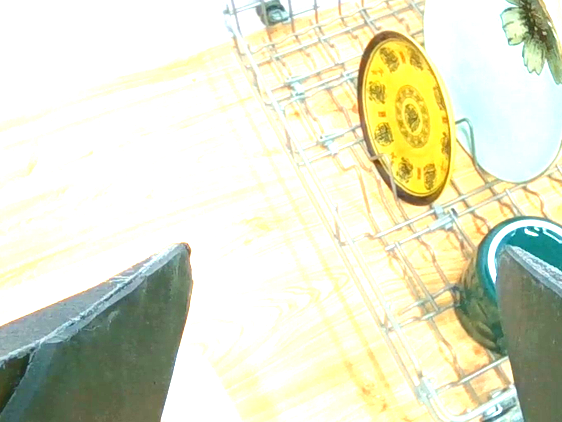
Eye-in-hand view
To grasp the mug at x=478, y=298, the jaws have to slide right.
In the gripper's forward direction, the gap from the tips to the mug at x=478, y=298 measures 11.2 centimeters.
